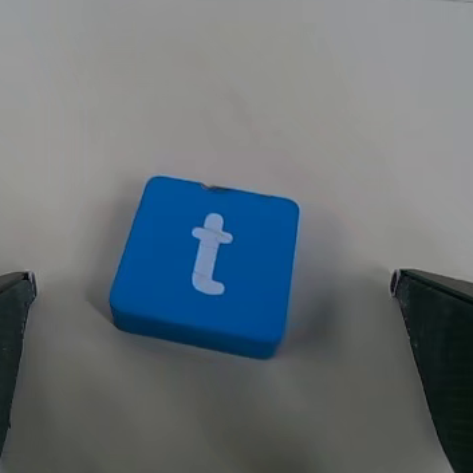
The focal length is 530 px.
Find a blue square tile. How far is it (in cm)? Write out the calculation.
Location: (203, 279)
Edges: (124, 250), (290, 281)
Size in the image = sqrt((290 - 124)**2 + (281 - 250)**2) = 169 px
Physical size ~ 3.1 cm
Depth = focal length * physical size / size in the image = 530 * 3.1 / 169 = 9.7 cm
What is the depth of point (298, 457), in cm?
9.1
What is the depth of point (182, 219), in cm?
10.2
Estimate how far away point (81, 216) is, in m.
0.115
